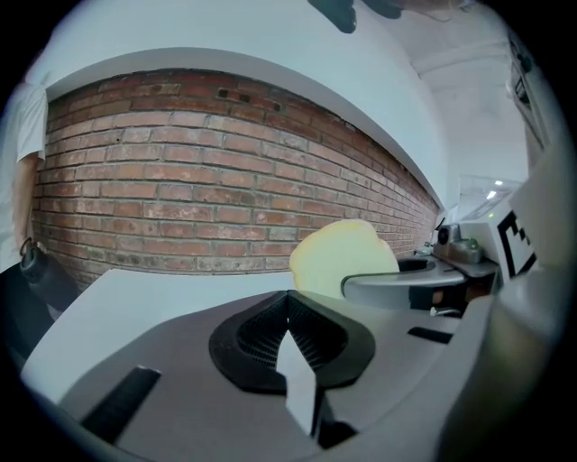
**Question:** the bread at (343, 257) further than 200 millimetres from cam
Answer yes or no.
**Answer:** No

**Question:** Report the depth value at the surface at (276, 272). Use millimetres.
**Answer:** 532 millimetres

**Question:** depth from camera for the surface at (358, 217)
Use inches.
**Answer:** 26.1 inches

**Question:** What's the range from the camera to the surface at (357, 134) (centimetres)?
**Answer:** 55.4 centimetres

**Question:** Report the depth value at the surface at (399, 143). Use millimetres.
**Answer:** 511 millimetres

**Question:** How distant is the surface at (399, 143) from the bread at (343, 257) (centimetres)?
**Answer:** 80.6 centimetres

